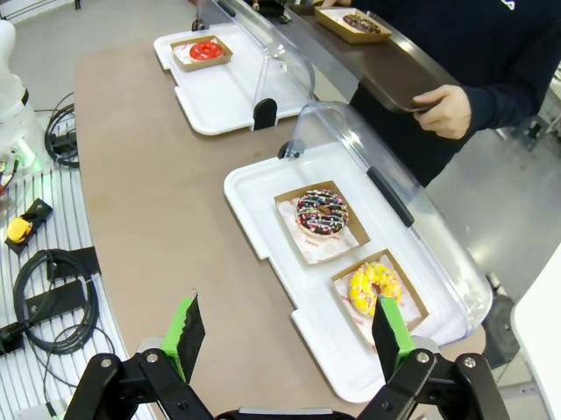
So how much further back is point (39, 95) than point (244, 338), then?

121.4 cm

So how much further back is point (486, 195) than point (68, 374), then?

162.9 cm

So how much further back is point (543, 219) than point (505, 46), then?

168.8 cm

